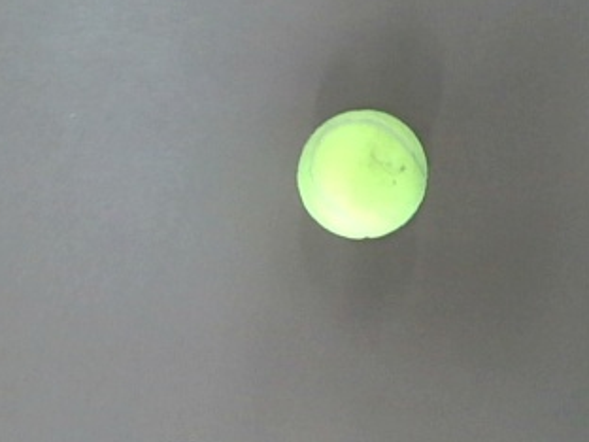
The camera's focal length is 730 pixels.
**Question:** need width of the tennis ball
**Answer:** 62 mm

